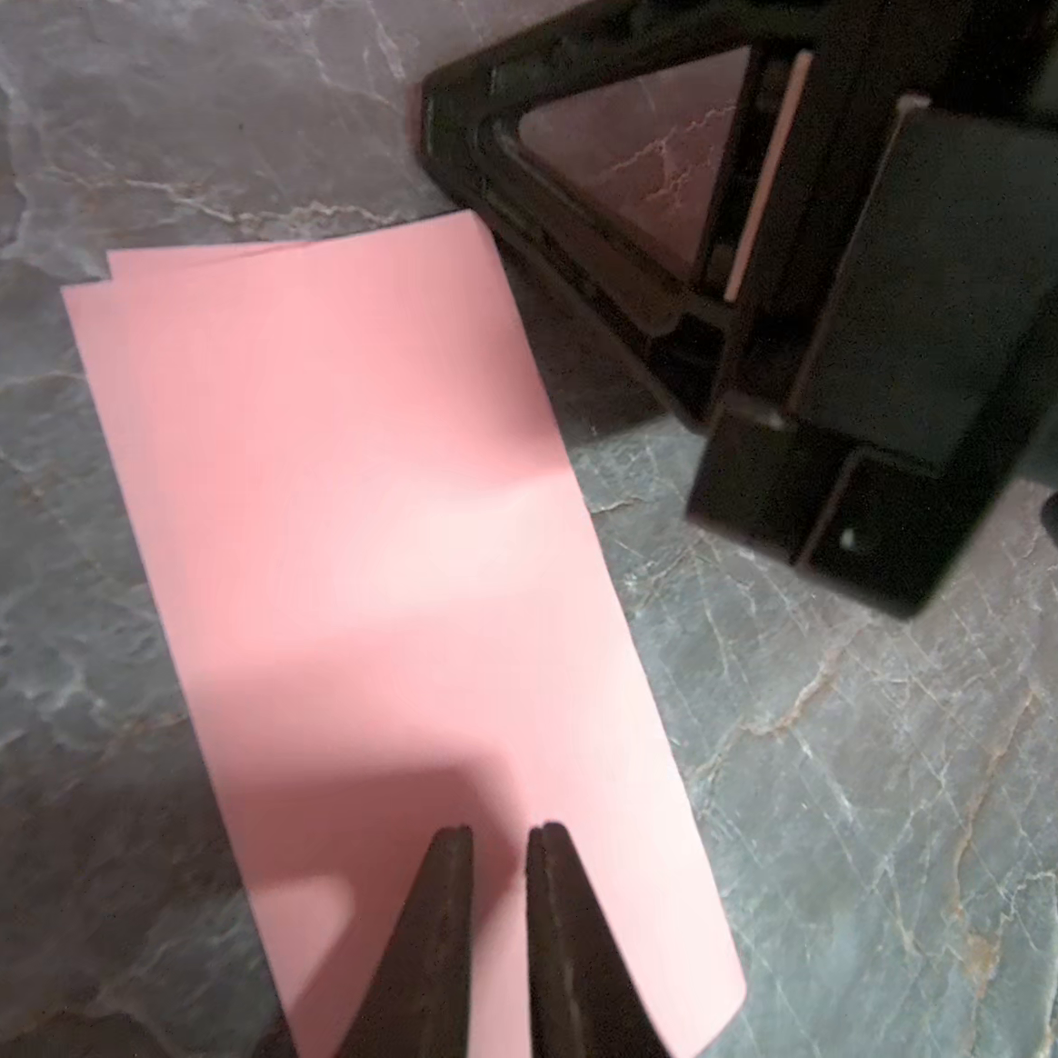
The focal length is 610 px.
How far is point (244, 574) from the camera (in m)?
0.096
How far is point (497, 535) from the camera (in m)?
0.114
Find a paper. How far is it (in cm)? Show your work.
Location: (407, 662)
Edge pixels: (192, 721), (612, 589)
Span in the image = √((612 - 192)² + (721 - 589)²) = 440 px
Real span ≈ 7.5 cm
Depth = focal length × real span / span in the image = 610 × 7.5 / 440 = 10.4 cm
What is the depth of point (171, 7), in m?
0.111
